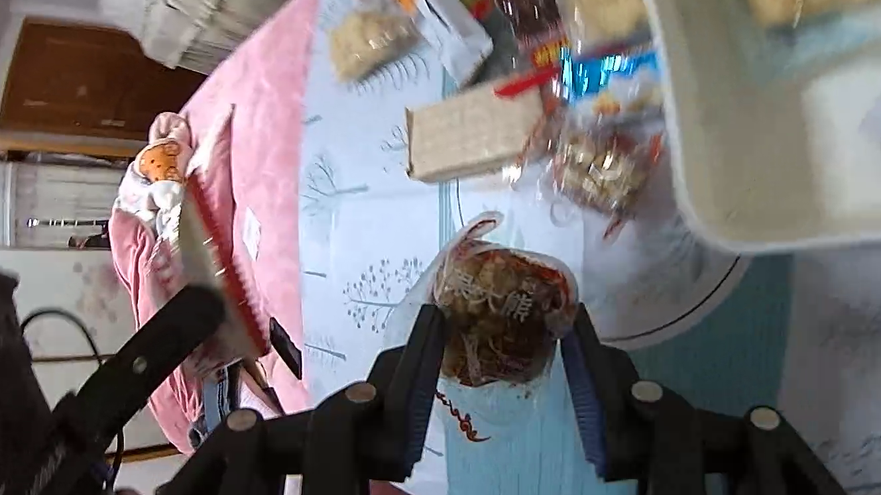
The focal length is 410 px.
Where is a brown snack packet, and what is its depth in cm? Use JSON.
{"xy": [500, 323], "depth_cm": 11.9}
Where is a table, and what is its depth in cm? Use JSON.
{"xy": [360, 244], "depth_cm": 34.5}
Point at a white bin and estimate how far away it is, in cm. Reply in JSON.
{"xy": [797, 164], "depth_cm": 15.9}
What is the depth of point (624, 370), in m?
0.090
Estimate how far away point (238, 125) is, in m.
0.876
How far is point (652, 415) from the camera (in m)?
0.072
